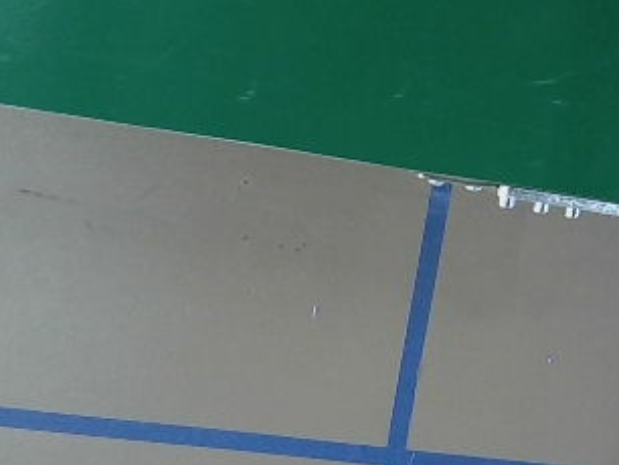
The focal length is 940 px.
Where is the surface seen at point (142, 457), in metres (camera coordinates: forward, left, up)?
(0.464, 0.082, -0.111)

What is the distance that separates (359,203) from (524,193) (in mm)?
94

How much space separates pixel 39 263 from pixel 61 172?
0.04 m

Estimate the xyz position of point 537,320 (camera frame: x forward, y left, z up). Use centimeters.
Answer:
(45.9, -11.3, -4.4)

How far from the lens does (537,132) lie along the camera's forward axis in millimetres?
370

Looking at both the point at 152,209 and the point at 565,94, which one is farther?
the point at 152,209

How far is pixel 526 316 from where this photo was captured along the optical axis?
459mm

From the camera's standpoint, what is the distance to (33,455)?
1.515ft

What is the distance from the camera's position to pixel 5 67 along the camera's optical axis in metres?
0.36

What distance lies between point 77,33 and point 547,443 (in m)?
0.30

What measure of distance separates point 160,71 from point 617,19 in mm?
179

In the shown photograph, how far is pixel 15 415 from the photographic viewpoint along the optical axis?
1.501 feet

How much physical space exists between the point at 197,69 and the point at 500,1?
12.0cm

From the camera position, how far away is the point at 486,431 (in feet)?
1.54

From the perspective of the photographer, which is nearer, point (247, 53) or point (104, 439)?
point (247, 53)

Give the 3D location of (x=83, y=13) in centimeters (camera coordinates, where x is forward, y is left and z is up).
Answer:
(35.7, 8.4, 8.2)

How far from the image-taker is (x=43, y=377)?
0.46m

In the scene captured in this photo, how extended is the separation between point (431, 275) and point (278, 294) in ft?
0.25

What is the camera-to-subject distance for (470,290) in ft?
1.49

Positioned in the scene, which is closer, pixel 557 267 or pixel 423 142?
pixel 423 142

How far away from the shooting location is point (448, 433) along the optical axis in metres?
0.47
